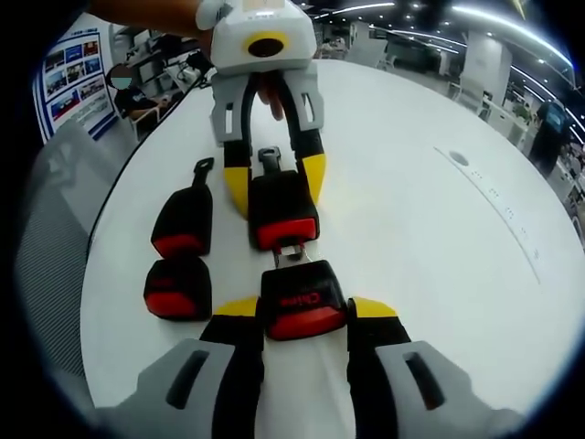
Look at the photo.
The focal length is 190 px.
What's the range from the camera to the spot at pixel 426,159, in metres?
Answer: In camera coordinates, the spot at pixel 426,159 has a depth of 0.234m.
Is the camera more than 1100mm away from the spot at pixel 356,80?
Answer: no
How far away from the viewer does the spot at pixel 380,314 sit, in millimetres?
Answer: The depth of the spot at pixel 380,314 is 80mm.
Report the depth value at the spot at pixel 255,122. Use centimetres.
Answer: The z-distance from the camera to the spot at pixel 255,122 is 32.8cm.
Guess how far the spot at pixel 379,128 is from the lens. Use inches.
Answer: From the viewpoint of this photo, the spot at pixel 379,128 is 11.6in away.
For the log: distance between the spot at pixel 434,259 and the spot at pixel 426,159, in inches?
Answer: The distance separating the spot at pixel 434,259 and the spot at pixel 426,159 is roughly 6.8in.
